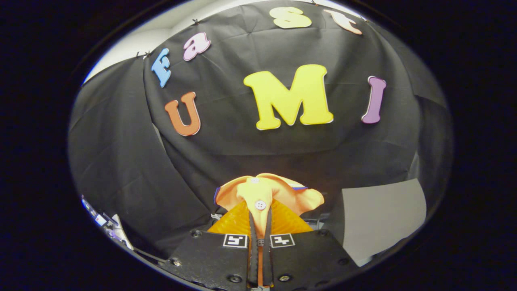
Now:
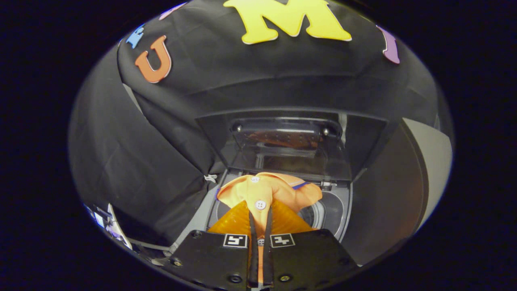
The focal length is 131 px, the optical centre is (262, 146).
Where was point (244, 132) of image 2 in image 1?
hidden
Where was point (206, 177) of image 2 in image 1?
[212, 215]
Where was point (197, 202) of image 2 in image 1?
hidden
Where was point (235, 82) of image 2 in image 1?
[248, 153]
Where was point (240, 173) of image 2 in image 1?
hidden
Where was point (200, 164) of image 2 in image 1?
[209, 205]
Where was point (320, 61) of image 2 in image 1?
[308, 142]
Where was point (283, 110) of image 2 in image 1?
hidden
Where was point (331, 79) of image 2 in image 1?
[315, 153]
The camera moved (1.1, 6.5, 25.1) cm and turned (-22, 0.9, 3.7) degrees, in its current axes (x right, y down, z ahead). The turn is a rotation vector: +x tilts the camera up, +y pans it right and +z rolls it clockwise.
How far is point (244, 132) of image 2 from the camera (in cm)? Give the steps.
Match in image 1: hidden, so can't triangulate
Depth by eye ≈ 23.4 cm
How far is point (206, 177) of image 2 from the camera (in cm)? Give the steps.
Match in image 1: (212, 215)
Lens distortion: too large to triangulate
Depth by eye ≈ 114.5 cm
